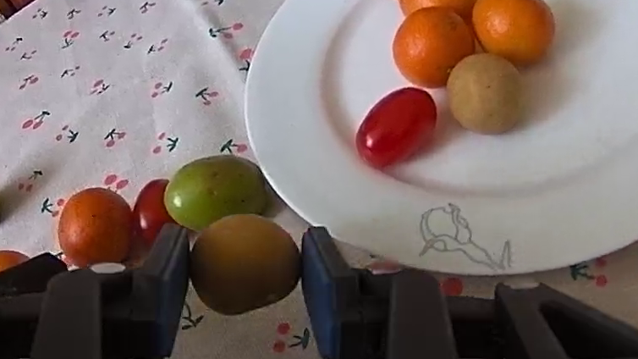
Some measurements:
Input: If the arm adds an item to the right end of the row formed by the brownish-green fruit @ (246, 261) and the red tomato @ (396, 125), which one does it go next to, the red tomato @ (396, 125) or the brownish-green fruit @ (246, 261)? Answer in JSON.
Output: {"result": "the red tomato"}
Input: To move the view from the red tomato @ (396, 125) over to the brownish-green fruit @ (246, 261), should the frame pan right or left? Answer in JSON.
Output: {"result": "left"}
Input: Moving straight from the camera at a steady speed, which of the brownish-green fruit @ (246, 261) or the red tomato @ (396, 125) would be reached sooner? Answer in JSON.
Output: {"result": "the brownish-green fruit"}
